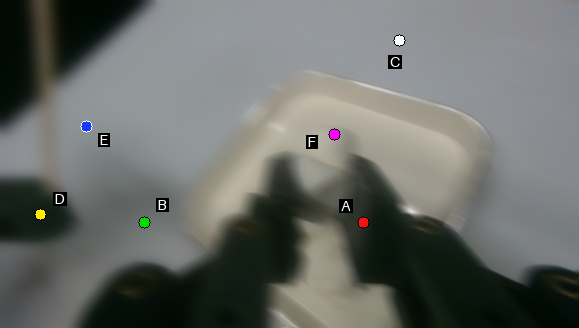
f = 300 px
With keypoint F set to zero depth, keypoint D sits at 1.0 in.
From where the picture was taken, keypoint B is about 9.0 in away.
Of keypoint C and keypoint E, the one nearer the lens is keypoint C.
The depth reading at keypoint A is 3.1 in.
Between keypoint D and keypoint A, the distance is 5.1 in.
